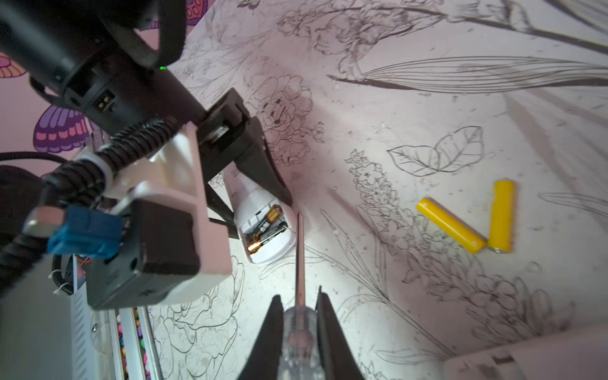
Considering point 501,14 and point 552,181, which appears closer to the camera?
point 552,181

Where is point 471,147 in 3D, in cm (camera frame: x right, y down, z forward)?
(13.0, -2.7, 16.0)

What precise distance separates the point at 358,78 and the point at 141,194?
219 millimetres

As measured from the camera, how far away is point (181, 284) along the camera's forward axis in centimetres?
8.9

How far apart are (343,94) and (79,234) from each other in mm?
224

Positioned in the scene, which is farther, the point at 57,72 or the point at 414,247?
the point at 414,247

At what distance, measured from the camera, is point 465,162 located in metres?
0.159

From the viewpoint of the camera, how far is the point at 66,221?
69 mm

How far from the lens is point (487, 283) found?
0.434ft

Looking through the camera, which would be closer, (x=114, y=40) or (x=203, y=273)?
(x=203, y=273)

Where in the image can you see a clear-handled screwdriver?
[300, 332]

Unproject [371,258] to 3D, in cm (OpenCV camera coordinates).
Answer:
(5.6, 5.3, 16.5)

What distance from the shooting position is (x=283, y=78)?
28.0 centimetres

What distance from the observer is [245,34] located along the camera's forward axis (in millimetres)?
359

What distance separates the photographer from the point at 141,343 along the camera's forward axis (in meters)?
0.238

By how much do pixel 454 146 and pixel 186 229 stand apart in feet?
0.624

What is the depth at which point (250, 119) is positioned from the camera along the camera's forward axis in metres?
0.167

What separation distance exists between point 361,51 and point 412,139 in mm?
120
